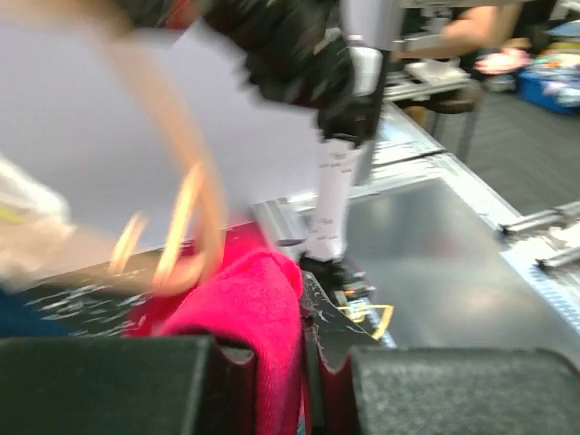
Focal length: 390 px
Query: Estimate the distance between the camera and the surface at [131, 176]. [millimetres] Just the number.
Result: 799
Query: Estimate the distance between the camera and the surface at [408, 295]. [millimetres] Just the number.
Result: 764
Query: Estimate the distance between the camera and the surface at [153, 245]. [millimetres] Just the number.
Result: 875
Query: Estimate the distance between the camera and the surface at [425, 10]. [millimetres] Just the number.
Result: 938
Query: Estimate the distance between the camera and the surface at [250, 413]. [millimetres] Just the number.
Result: 58
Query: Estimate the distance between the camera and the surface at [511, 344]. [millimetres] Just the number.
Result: 681
